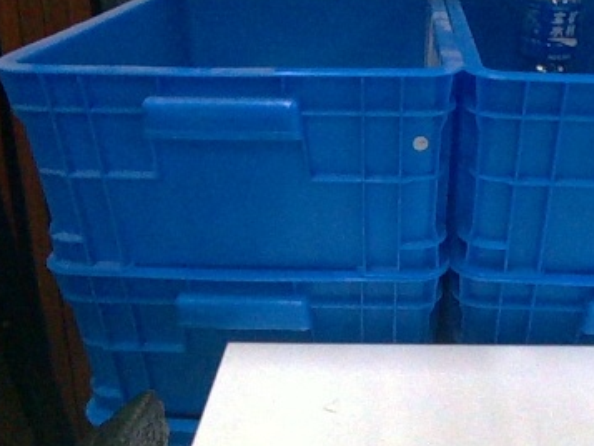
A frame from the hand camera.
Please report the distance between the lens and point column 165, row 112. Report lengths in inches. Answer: 17.9 inches.
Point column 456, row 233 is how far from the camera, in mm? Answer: 512 millimeters.
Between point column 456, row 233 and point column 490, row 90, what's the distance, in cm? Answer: 12.1 centimeters.
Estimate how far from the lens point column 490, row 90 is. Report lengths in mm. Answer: 439 millimeters.
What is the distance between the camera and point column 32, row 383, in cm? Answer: 108.9 centimeters.
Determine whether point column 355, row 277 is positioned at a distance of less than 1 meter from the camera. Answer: Yes.
